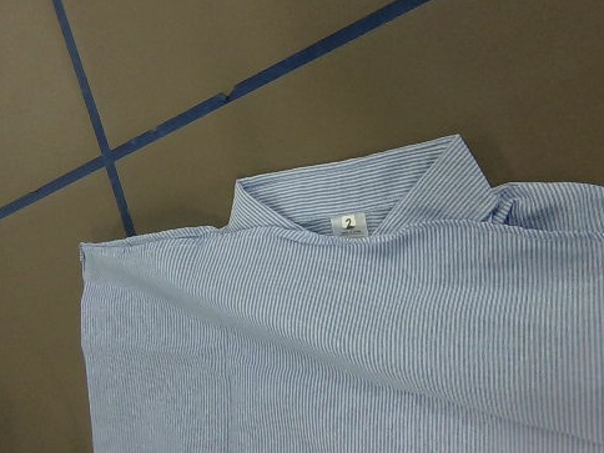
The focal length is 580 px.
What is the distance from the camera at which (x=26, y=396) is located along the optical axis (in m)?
0.55

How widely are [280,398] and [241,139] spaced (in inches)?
7.43

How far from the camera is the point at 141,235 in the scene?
464 mm

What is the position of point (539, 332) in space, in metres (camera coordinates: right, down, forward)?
(0.132, 0.059, 0.323)

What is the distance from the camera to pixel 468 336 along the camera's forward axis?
0.34 meters

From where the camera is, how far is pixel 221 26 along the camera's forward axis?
16.46 inches

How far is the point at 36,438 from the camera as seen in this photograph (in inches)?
21.78

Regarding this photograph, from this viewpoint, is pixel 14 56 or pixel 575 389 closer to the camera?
pixel 575 389

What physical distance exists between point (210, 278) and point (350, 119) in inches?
5.97

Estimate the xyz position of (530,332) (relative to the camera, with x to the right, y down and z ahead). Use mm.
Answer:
(128, 59, 325)

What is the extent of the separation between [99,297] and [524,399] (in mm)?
327

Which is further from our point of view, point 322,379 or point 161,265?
point 161,265

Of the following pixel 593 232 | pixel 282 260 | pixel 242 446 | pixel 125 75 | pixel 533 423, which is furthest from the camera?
pixel 125 75

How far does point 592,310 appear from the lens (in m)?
0.31

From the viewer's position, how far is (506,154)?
34.2 centimetres

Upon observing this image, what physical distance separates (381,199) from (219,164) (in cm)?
13.1

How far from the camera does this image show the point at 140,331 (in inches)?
18.04

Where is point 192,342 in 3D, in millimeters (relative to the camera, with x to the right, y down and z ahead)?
(-82, 87, 438)

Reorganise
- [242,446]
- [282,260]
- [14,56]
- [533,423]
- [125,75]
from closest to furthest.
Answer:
[533,423] → [282,260] → [242,446] → [125,75] → [14,56]

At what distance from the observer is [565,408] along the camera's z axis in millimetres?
321

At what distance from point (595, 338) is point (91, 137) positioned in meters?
0.40

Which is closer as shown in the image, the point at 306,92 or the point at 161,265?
the point at 306,92

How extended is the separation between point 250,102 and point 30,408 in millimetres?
371
